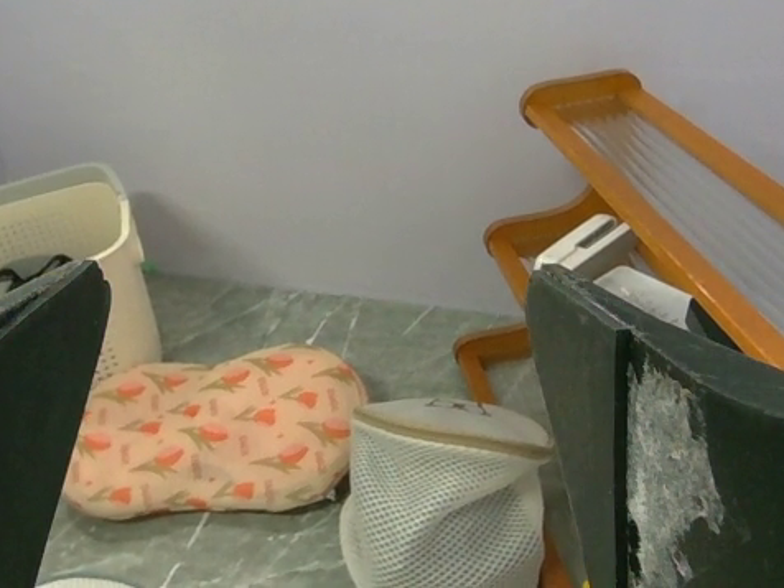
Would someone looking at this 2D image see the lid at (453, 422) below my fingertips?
yes
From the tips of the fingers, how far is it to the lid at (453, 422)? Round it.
18 inches
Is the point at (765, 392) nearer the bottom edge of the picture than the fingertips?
yes
